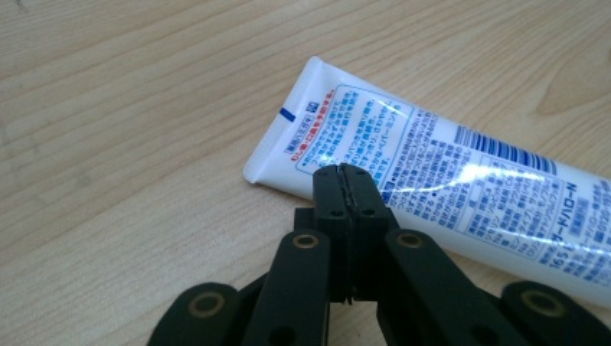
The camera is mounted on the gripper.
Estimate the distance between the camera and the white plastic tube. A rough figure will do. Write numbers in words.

One hundred six millimetres

